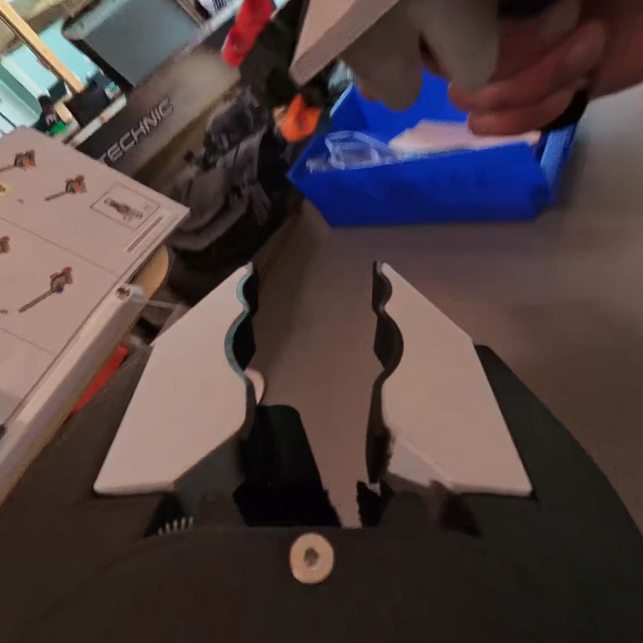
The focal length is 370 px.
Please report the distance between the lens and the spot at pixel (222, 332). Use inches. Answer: Maybe 3.8 in.
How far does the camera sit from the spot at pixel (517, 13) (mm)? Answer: 117 mm, roughly.
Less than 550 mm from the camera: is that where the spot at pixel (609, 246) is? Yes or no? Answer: Yes.
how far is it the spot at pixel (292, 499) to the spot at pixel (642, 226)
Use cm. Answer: It comes to 38.4 cm.
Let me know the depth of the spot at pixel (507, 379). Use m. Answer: About 0.084 m from the camera.
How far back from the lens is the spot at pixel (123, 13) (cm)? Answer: 57.8 cm from the camera.
